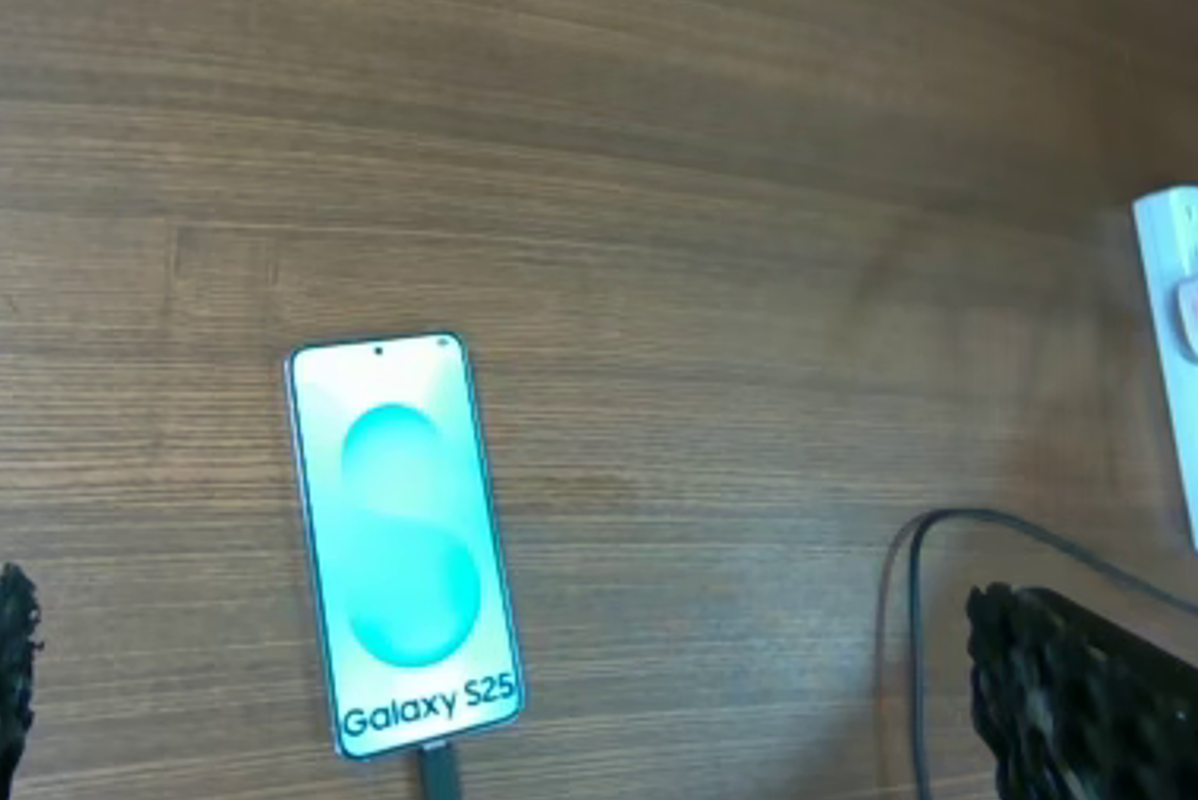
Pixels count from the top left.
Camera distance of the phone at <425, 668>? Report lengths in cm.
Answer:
about 36.4 centimeters
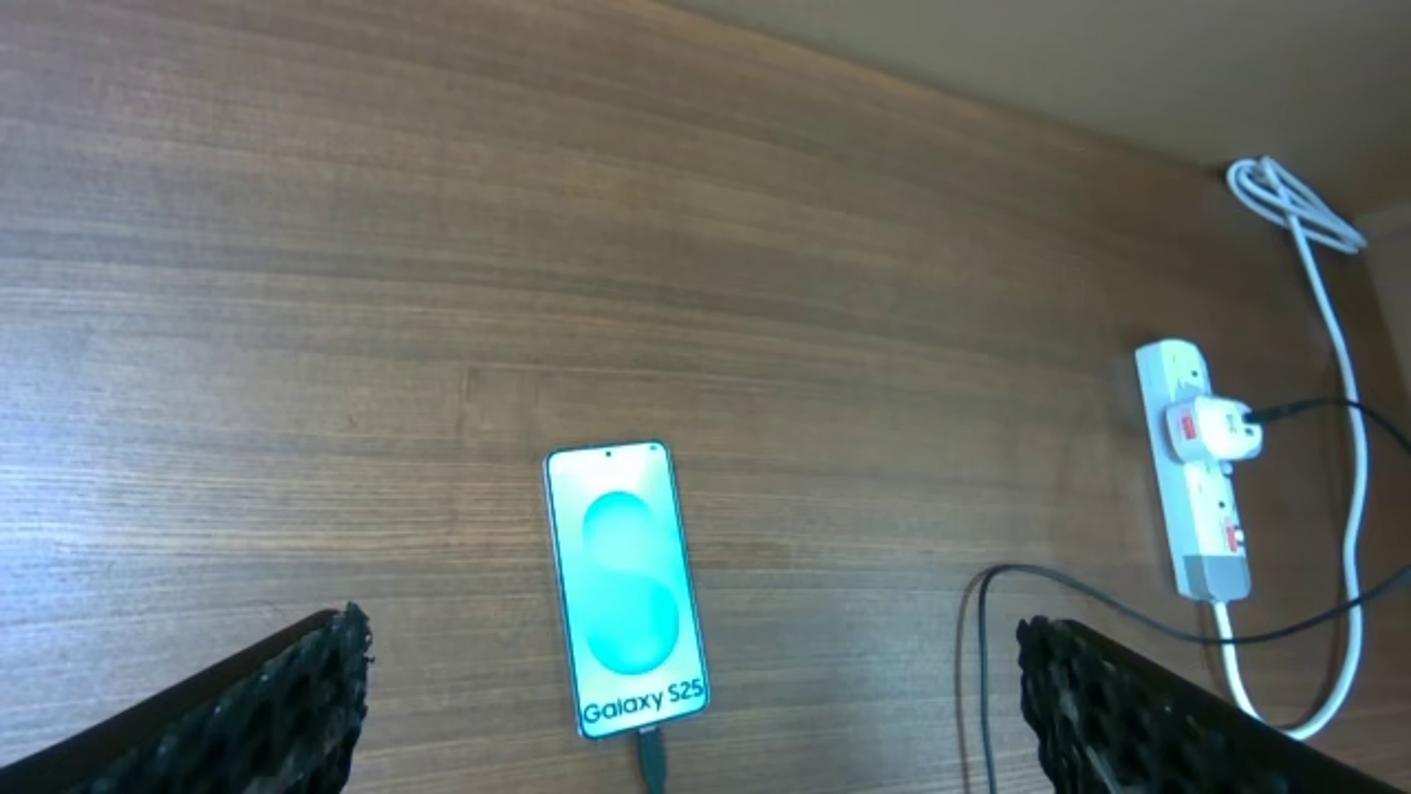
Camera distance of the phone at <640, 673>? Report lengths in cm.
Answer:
about 36.4 centimeters
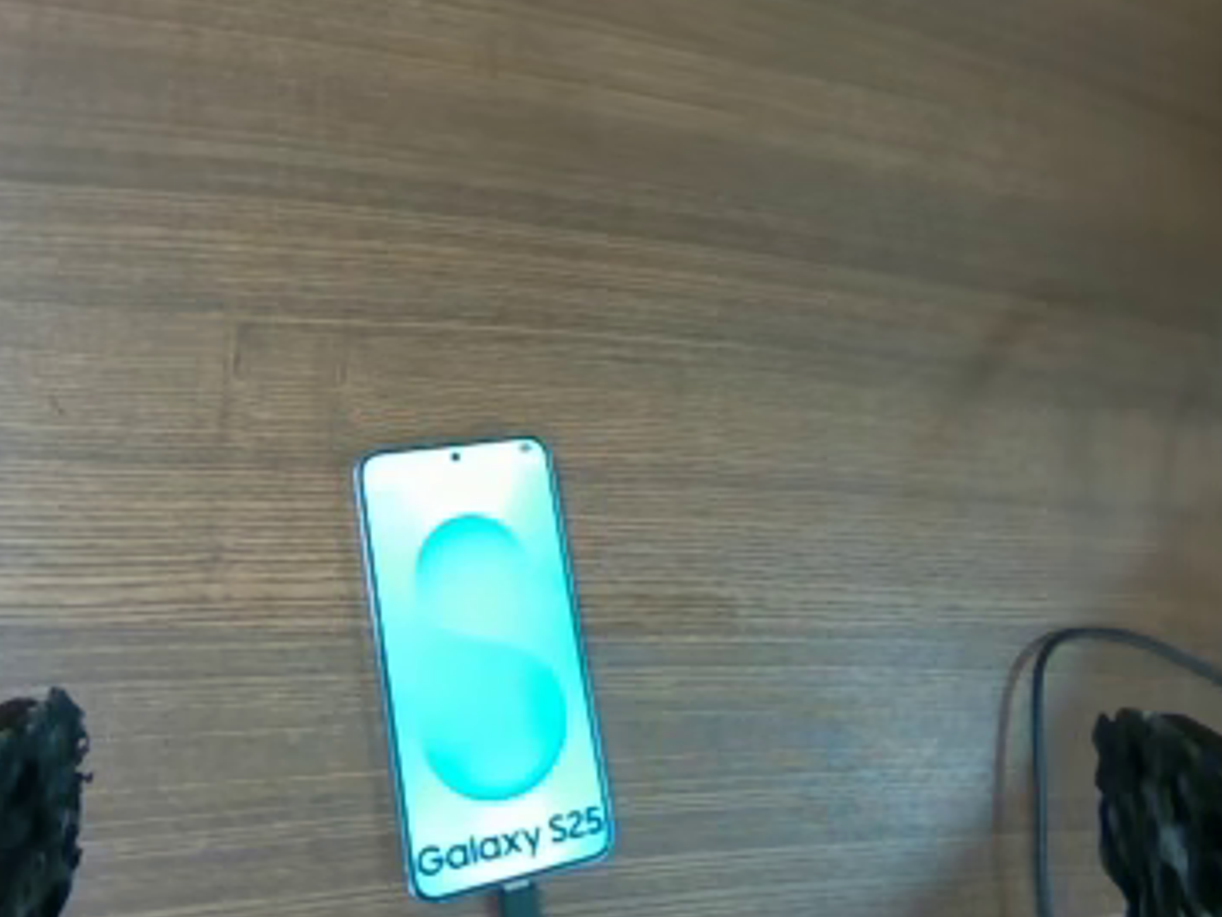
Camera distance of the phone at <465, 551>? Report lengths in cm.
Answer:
about 38.1 centimeters
